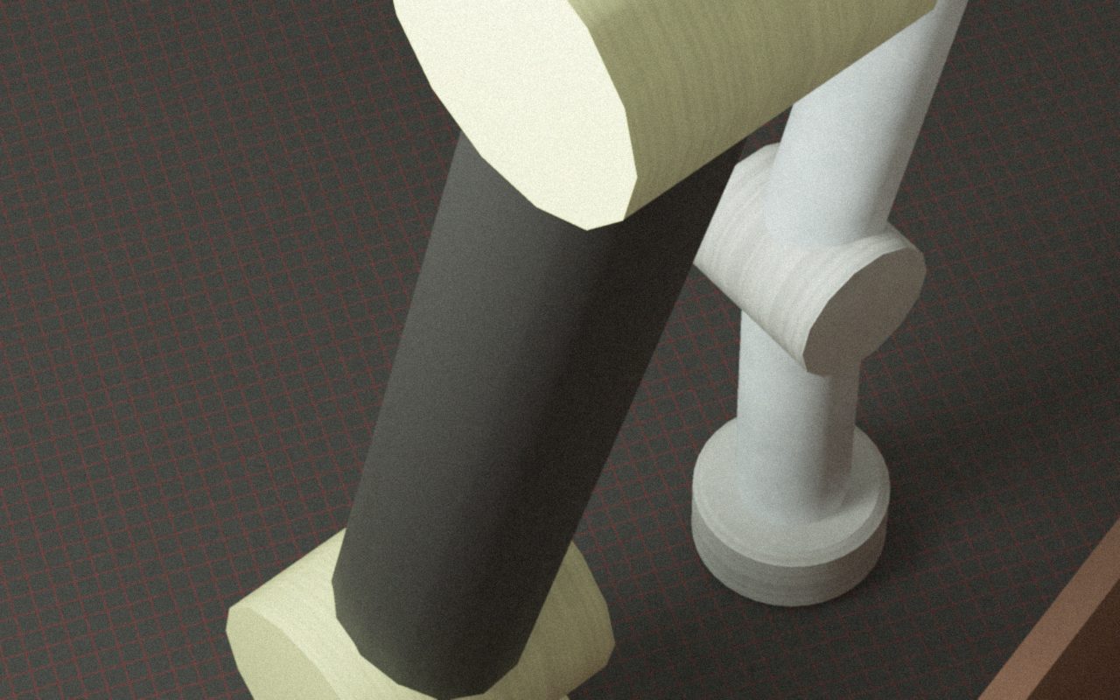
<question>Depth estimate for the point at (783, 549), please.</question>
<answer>1.40 m.</answer>
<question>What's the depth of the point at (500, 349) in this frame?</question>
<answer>0.99 m.</answer>
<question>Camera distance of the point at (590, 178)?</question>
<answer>0.85 m.</answer>
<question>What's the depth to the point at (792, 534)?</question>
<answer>1.40 m.</answer>
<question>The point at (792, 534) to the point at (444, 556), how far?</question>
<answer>0.31 m.</answer>
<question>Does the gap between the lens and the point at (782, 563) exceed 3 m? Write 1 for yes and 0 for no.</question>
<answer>0</answer>
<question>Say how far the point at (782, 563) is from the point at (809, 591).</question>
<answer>0.02 m.</answer>
